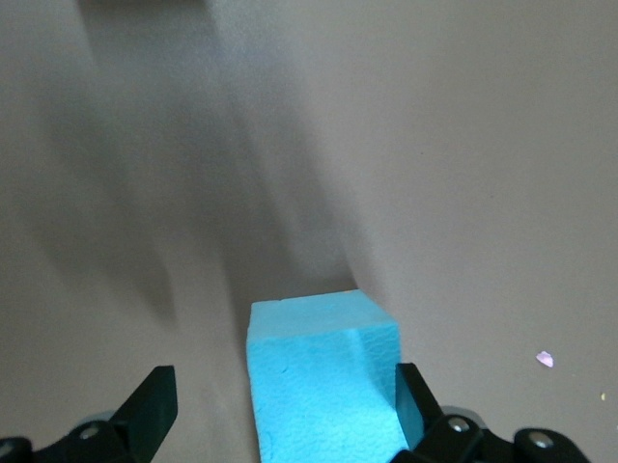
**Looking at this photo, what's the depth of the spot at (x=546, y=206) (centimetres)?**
21.0

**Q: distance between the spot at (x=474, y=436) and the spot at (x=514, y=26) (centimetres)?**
20.7

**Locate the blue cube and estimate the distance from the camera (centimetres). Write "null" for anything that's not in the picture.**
(x=323, y=381), 13.8 centimeters

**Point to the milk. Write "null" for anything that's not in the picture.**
null

